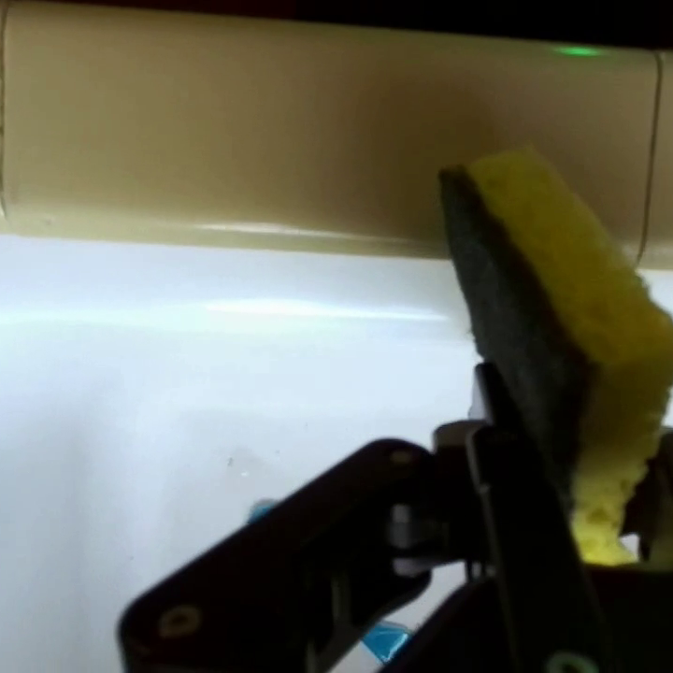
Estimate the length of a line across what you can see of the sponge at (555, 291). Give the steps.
Real span ≈ 6.6 cm
Opposite edges: (488, 157), (645, 470)
Span in pixels = √((645 - 488)² + (470 - 157)²) = 350 px
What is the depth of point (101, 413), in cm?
32.9
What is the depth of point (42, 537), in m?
0.309
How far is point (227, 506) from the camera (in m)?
0.360
